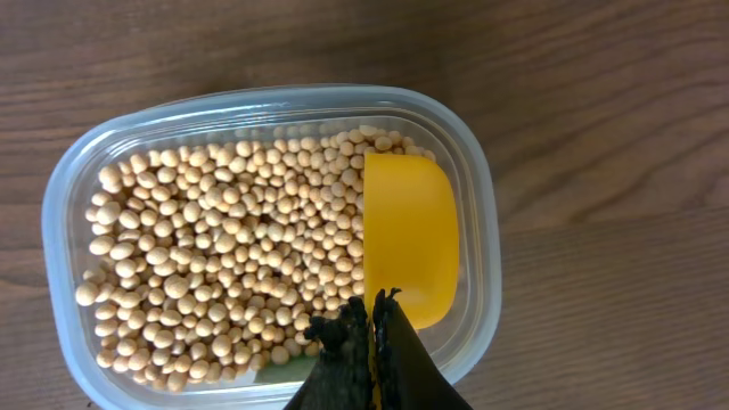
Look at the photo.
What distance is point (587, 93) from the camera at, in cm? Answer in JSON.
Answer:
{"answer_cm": 20.6}
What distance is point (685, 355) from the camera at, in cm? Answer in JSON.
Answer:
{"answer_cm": 21.7}
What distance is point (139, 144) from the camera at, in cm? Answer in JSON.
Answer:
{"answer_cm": 13.6}
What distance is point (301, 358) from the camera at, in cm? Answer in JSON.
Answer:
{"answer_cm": 15.4}
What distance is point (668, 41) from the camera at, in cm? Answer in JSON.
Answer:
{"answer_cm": 20.6}
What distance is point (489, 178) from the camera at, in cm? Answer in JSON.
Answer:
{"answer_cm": 13.6}
